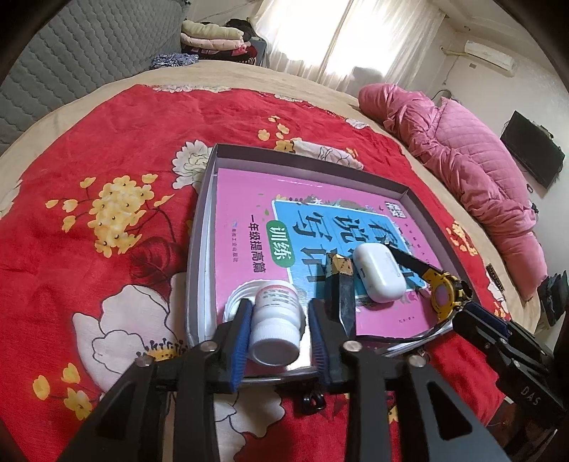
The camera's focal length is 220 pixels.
Taking depth into account, the shallow grey tray near 199,227 and the red flowered blanket near 106,149 are 0.21 m apart.
Seen from the camera, point 293,72 lies at a depth of 2.00 m.
A straight line from the small white bottle near 274,321 to the pink book near 245,198 would be 0.14 m long.
Looking at the shallow grey tray near 199,227 and the red flowered blanket near 106,149, the one further back is the red flowered blanket.
From the viewpoint of this photo, the yellow-and-black watch near 443,293 is 0.18 m away.
The real-world distance between the white earbud case near 378,273 and the yellow-and-black watch near 443,293 is approximately 0.09 m.
